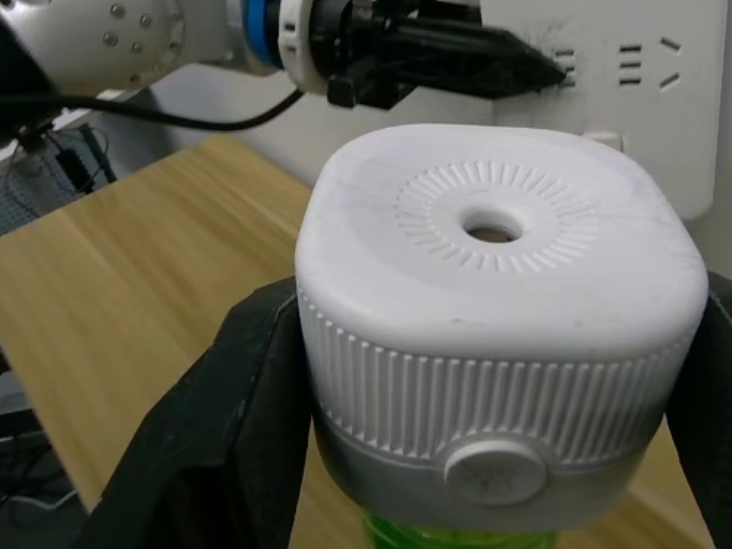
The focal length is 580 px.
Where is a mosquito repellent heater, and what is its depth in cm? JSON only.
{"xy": [498, 313], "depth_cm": 6.5}
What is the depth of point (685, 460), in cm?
8.2
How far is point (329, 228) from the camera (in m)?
0.078
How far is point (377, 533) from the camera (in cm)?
9.4
